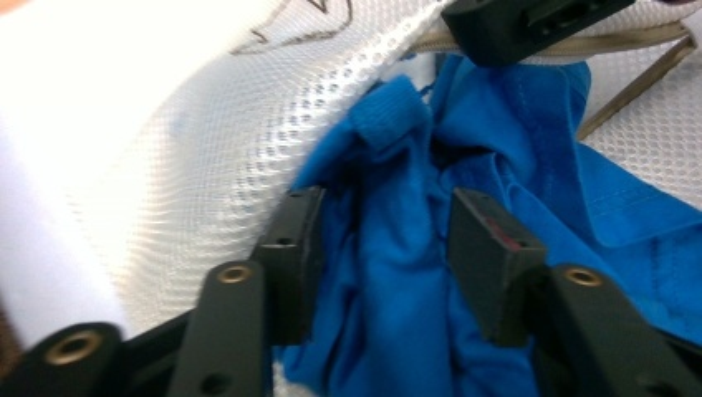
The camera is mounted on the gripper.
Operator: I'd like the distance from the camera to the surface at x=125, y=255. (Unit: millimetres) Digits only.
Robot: 179
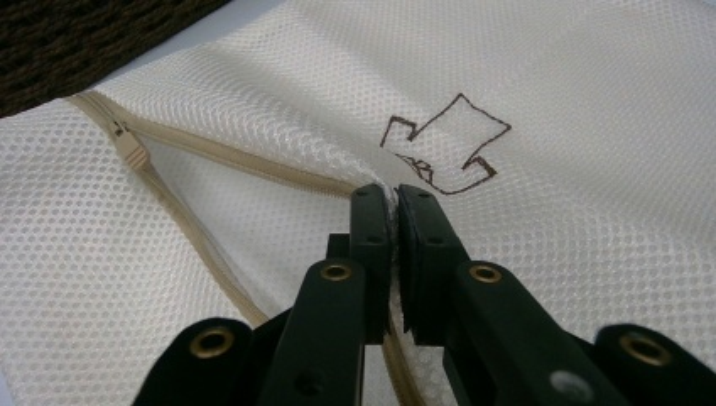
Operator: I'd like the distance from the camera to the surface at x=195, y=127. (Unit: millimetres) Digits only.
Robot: 154
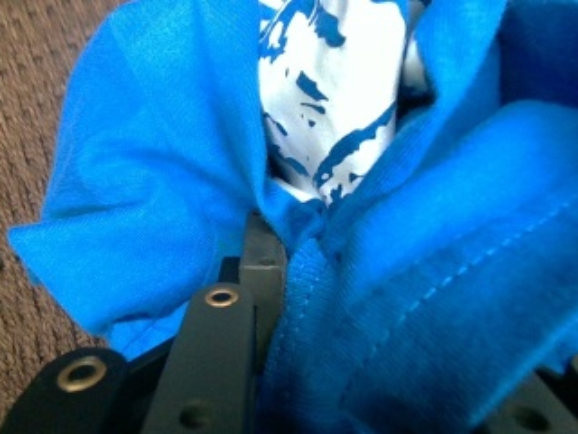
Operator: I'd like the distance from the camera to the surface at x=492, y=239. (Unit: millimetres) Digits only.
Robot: 73
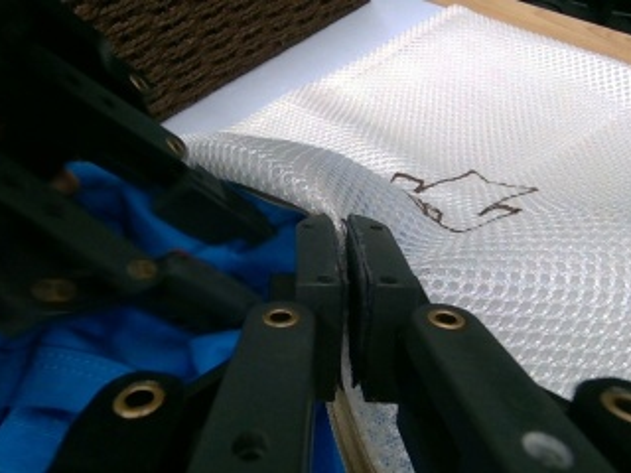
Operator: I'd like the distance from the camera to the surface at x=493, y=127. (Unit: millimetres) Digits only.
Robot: 267
